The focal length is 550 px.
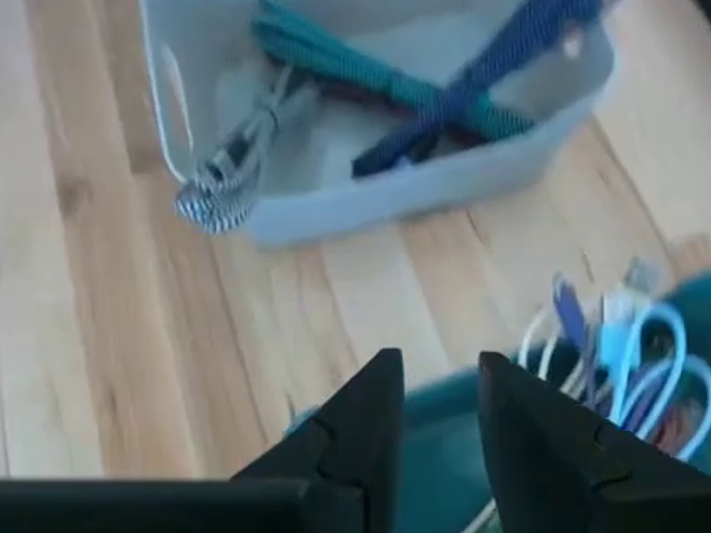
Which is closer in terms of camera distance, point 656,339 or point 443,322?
point 656,339

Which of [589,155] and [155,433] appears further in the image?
[589,155]

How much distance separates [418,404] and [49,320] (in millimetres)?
199

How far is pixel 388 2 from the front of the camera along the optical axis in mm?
309

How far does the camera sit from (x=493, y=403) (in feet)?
0.294

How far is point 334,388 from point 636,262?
0.539ft

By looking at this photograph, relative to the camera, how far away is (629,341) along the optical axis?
0.192 m

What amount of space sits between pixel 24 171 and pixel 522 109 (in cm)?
28.3

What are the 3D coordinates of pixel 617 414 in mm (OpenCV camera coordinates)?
(95, 54, 189)

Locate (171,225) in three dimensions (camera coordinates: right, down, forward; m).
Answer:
(-0.098, -0.022, 0.302)

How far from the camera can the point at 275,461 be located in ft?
0.205

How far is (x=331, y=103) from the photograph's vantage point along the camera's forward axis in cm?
31.0

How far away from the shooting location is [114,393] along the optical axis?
0.275 meters

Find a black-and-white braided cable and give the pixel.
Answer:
(225, 175)

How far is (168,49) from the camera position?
261 millimetres

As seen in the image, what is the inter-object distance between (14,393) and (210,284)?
10.9 cm

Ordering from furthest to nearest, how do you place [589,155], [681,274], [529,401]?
1. [589,155]
2. [681,274]
3. [529,401]

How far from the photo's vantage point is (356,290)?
0.918 ft
